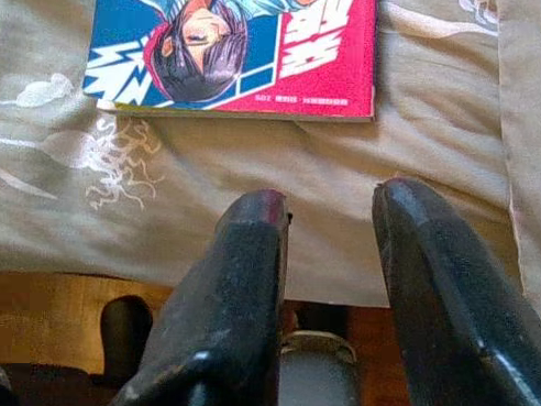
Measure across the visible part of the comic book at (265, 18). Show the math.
Real size ~ 15.4 cm
Edges: (94, 12), (374, 22)
Size in pixels = sqrt((374 - 94)**2 + (22 - 12)**2) = 280 px
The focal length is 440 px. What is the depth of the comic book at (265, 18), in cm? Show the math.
Distance from the camera = focal length * real size / size in pixels = 440 * 15.4 / 280 = 24.2 cm
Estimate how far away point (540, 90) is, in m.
0.187
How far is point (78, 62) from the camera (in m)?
0.255
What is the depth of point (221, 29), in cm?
23.5
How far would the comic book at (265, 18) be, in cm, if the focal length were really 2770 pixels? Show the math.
Distance from the camera = focal length * real size / size in pixels = 2770 * 15.4 / 280 = 152.3 cm
